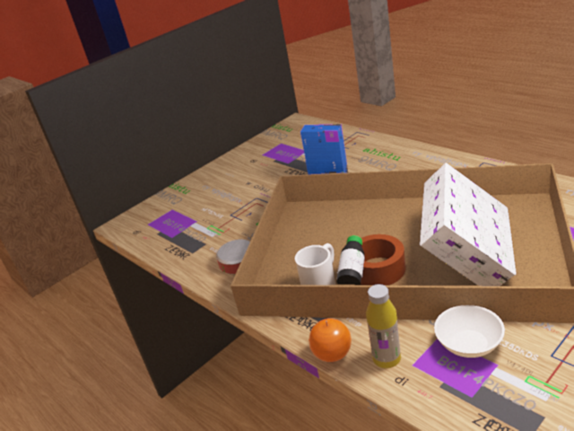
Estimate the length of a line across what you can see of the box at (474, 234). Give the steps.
Physical size ≈ 20.5 cm
Endpoints: (423, 197), (514, 263)
Apparent size = √((514 − 423)² + (263 − 197)²) = 112 px
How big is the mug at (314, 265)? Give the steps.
Physical size ≈ 6.5 cm
Endpoints: (297, 266), (332, 264)
Apparent size = √((332 − 297)² + (266 − 264)²) = 35 px
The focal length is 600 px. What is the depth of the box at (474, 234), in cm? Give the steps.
Depth = focal length × physical size / apparent size = 600 × 20.5 / 112 = 109.8 cm
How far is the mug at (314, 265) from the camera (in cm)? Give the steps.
Depth = focal length × physical size / apparent size = 600 × 6.5 / 35 = 111.4 cm
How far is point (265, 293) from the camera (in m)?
1.109
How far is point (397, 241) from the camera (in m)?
1.178
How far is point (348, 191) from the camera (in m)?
1.415
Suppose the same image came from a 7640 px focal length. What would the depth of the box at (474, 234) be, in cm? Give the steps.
Depth = focal length × physical size / apparent size = 7640 × 20.5 / 112 = 1398.4 cm
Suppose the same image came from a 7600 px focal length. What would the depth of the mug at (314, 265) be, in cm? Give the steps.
Depth = focal length × physical size / apparent size = 7600 × 6.5 / 35 = 1411.4 cm
